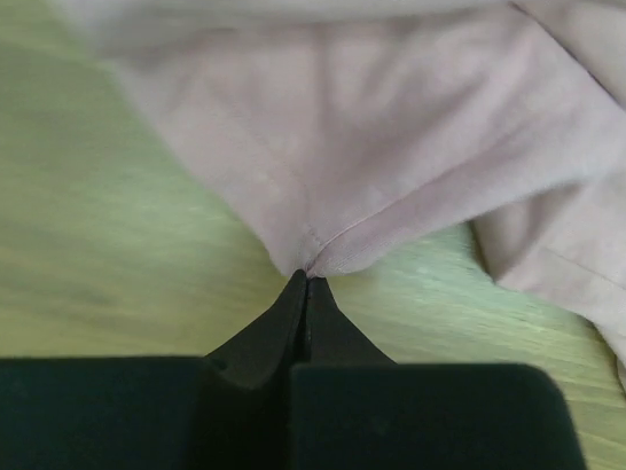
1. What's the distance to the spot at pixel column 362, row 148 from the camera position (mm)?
I'd estimate 154mm.
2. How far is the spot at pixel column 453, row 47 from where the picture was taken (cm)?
The camera is 14.2cm from the spot at pixel column 453, row 47.
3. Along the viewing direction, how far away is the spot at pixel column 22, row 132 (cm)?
I'd say 15.3cm.
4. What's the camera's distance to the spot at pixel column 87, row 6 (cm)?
It's about 13.3cm away.
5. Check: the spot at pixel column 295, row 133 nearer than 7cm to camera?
Nope
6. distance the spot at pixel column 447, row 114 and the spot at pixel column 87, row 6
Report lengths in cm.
The distance is about 11.6cm.
